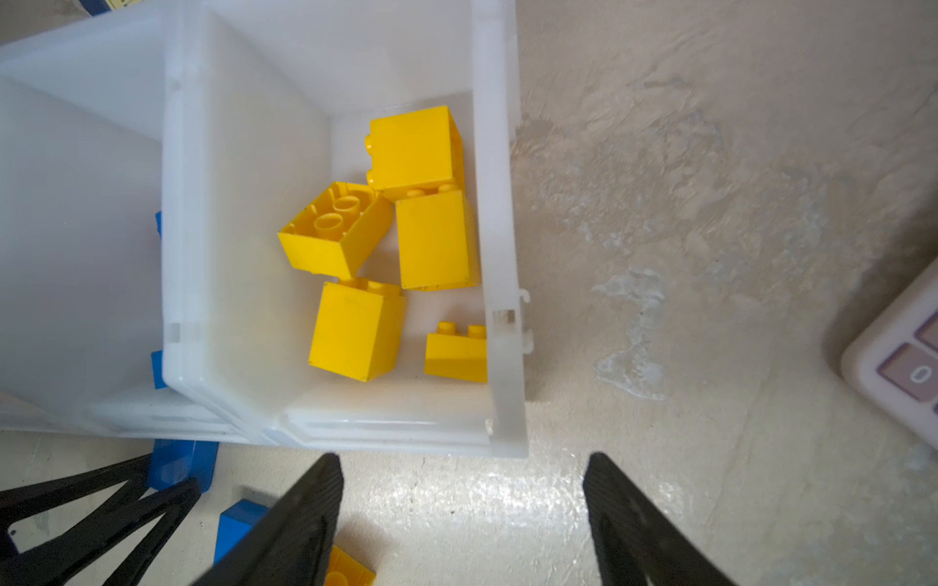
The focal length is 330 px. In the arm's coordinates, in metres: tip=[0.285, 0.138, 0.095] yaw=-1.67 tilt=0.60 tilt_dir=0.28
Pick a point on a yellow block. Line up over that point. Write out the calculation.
Yellow block: at (363, 308)
Where the gripper would land: (483, 433)
Offset right in the image ≈ -0.058 m
Offset up in the image ≈ 0.046 m
Image right, in the arm's axes = (cos(yaw), sin(yaw)) = (cos(-1.67), sin(-1.67)) = (-0.099, -0.995)
Image up, in the arm's axes = (-sin(yaw), cos(yaw)) = (0.995, -0.099)
Move = offset right × image right + offset up × image up = -0.058 × (-0.099, -0.995) + 0.046 × (0.995, -0.099) = (0.052, 0.053) m
Goal = tip + move = (0.285, 0.138) + (0.052, 0.053) = (0.337, 0.191) m
Distance to move = √(0.052² + 0.053²) = 0.074 m
Already lined up (within 0.02 m)? 0.074 ≥ 0.02, so no
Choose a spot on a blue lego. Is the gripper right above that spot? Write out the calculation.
Blue lego: at (183, 458)
Where the gripper would land: (483, 433)
Offset right in the image ≈ -0.191 m
Offset up in the image ≈ -0.038 m
Image right, in the arm's axes = (cos(yaw), sin(yaw)) = (cos(-1.67), sin(-1.67)) = (-0.099, -0.995)
Image up, in the arm's axes = (-sin(yaw), cos(yaw)) = (0.995, -0.099)
Move = offset right × image right + offset up × image up = -0.191 × (-0.099, -0.995) + (-0.038) × (0.995, -0.099) = (-0.019, 0.194) m
Goal = tip + move = (0.285, 0.138) + (-0.019, 0.194) = (0.266, 0.332) m
Distance to move = √((-0.019)² + 0.194²) = 0.195 m
Lined up (within 0.02 m)? 0.195 ≥ 0.02, so no
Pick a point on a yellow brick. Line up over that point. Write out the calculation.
Yellow brick: at (412, 143)
Where the gripper would land: (483, 433)
Offset right in the image ≈ -0.034 m
Offset up in the image ≈ 0.117 m
Image right, in the arm's axes = (cos(yaw), sin(yaw)) = (cos(-1.67), sin(-1.67)) = (-0.099, -0.995)
Image up, in the arm's axes = (-sin(yaw), cos(yaw)) = (0.995, -0.099)
Move = offset right × image right + offset up × image up = -0.034 × (-0.099, -0.995) + 0.117 × (0.995, -0.099) = (0.120, 0.022) m
Goal = tip + move = (0.285, 0.138) + (0.120, 0.022) = (0.405, 0.160) m
Distance to move = √(0.120² + 0.022²) = 0.122 m
Already lined up (within 0.02 m)? 0.122 ≥ 0.02, so no
